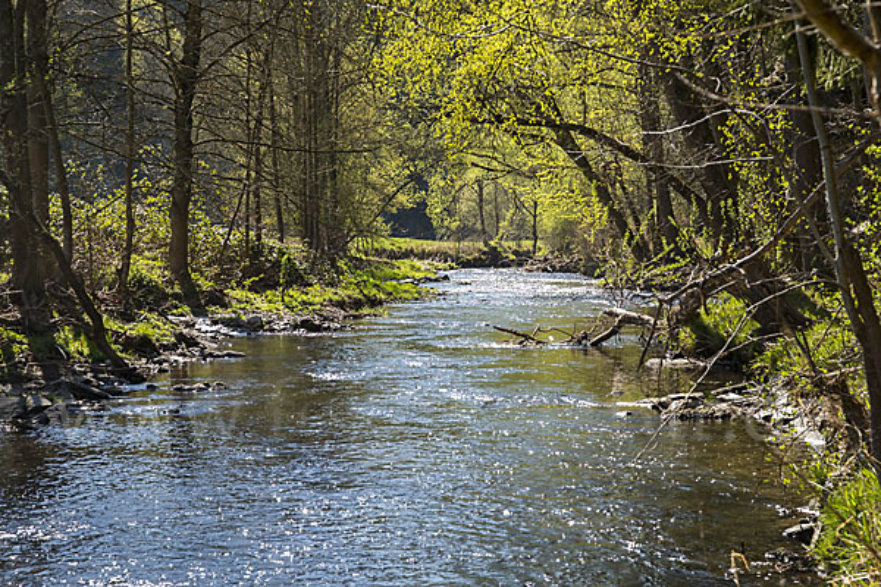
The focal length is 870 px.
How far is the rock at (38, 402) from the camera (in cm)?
1248.4
